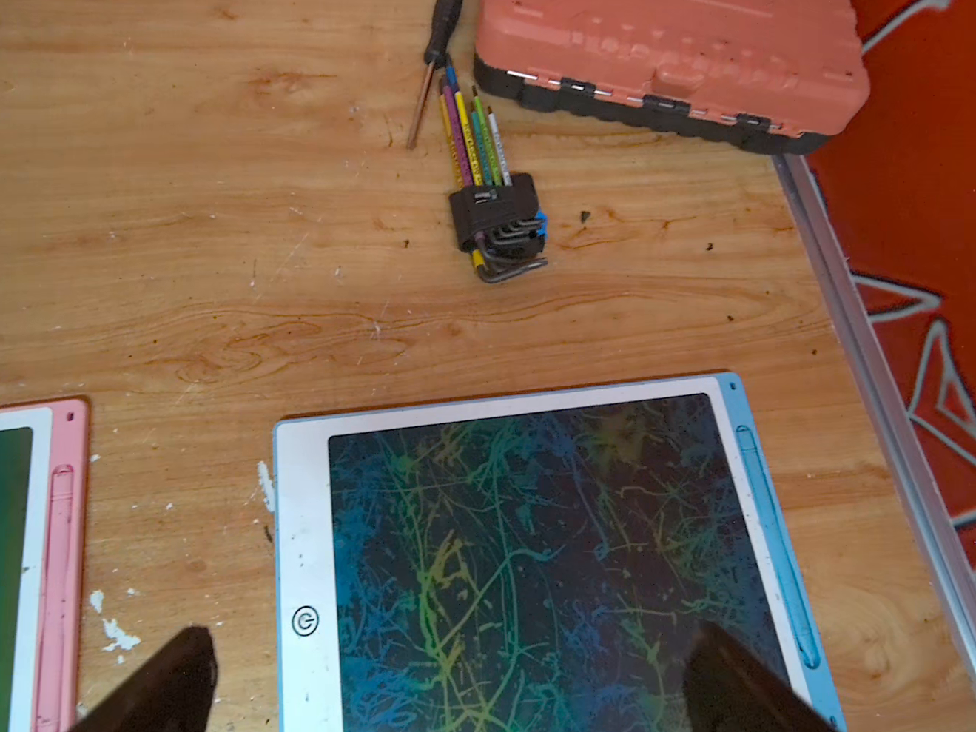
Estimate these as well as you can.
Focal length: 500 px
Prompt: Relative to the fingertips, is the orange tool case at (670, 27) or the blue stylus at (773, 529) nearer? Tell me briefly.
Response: The nearer one: the blue stylus.

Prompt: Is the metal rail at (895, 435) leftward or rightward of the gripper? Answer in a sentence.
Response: I'd say right.

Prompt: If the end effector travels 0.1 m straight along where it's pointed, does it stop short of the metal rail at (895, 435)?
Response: yep

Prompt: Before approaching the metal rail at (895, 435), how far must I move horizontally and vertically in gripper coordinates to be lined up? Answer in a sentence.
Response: The in-plane displacement from the gripper axis to the metal rail at (895, 435) amounts to 0.296 m right and 0.099 m down.

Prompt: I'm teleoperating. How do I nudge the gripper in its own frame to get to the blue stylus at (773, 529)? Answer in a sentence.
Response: In the gripper frame, the offset from the fingertips to the blue stylus at (773, 529) is 0.182 m right, 0.116 m down and 0.158 m forward.

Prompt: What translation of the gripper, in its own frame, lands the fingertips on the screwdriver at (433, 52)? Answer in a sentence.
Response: Go 0.019 m left, 0.119 m up and 0.348 m forward.

